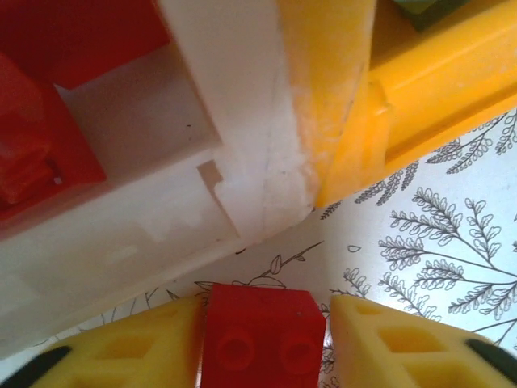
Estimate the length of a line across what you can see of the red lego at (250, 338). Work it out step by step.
True size: about 3.0 cm
Edge pixels: (204, 335), (322, 344)
Size in the image = sqrt((322 - 204)^2 + (344 - 335)^2) = 118 px
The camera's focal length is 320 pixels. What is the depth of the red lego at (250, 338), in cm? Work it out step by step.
Distance from the camera = focal length * true size / size in the image = 320 * 3.0 / 118 = 8.1 cm
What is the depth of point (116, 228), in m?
0.053
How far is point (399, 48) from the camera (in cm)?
5.1
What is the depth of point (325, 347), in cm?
10.3
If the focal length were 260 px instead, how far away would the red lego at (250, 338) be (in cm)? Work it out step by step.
Distance from the camera = focal length * true size / size in the image = 260 * 3.0 / 118 = 6.6 cm
